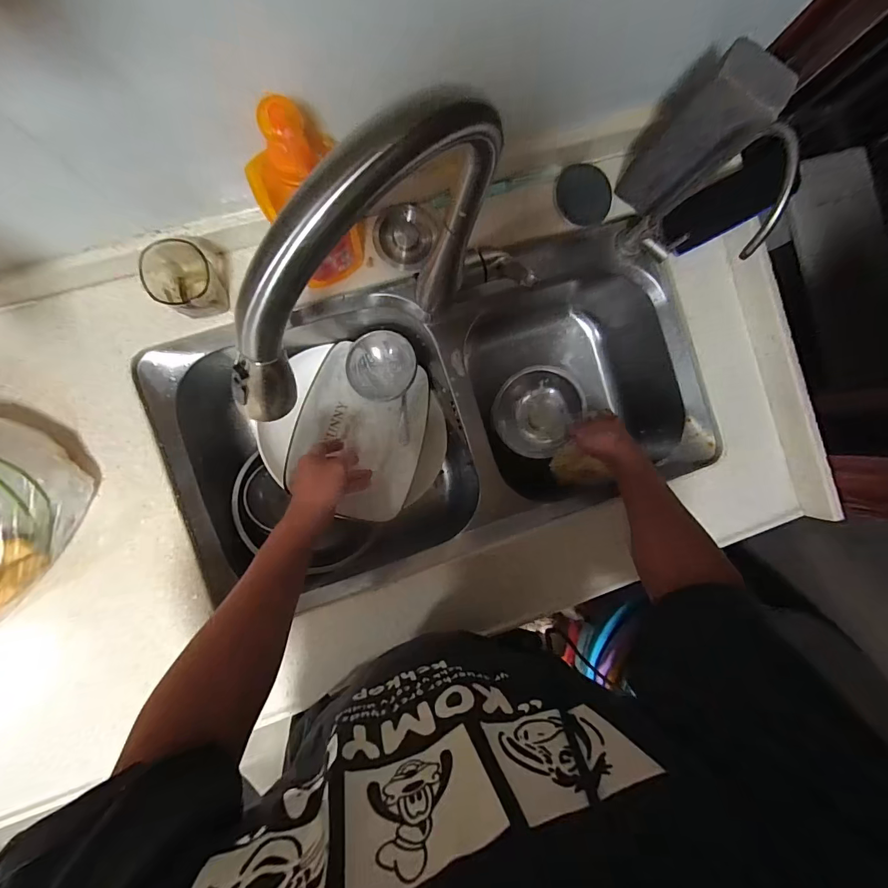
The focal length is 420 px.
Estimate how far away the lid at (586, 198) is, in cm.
60.0
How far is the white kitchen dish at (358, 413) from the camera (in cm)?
67.3
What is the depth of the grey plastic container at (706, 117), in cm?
50.2
